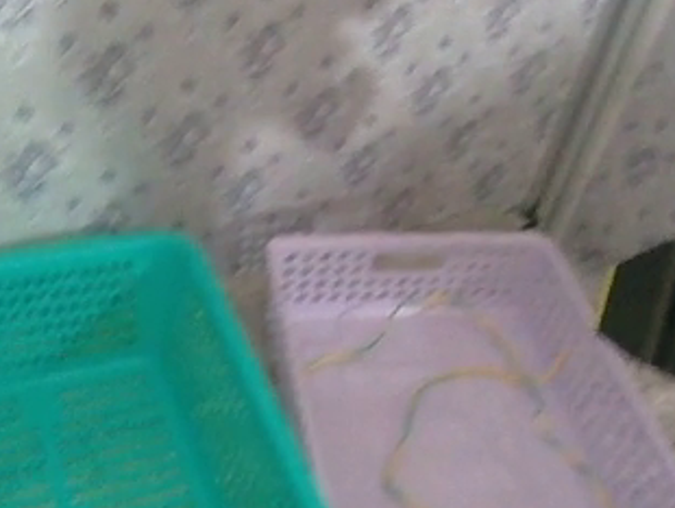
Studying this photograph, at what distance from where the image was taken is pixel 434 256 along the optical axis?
739 millimetres

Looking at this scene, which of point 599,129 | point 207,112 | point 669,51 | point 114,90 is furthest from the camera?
point 599,129

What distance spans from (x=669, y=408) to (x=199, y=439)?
1.350 ft

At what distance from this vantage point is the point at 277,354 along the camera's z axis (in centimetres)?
66.5

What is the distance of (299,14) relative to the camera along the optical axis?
24.35 inches

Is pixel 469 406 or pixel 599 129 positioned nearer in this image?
pixel 469 406

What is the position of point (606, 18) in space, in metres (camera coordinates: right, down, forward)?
(0.247, -0.216, 0.804)

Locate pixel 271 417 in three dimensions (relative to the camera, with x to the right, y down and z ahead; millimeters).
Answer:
(-42, 103, 532)

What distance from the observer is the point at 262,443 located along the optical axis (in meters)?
0.534

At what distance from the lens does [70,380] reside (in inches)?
25.52

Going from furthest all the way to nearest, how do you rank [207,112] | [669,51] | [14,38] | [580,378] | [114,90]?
[669,51]
[580,378]
[207,112]
[114,90]
[14,38]

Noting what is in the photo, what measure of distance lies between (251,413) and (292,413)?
0.210ft

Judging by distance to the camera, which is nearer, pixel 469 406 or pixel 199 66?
pixel 199 66

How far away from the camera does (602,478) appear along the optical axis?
66.2cm

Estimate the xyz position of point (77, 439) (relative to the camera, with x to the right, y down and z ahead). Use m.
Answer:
(-0.190, 0.135, 0.613)

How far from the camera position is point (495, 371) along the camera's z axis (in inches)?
28.93

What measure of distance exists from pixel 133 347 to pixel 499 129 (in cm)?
40.9

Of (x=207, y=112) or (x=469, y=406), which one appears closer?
(x=207, y=112)

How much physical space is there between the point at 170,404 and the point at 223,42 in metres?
0.271

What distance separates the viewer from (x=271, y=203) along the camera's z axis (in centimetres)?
73.2

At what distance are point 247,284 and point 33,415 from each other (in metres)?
0.222

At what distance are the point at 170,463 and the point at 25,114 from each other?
0.863 feet

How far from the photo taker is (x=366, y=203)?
804 mm
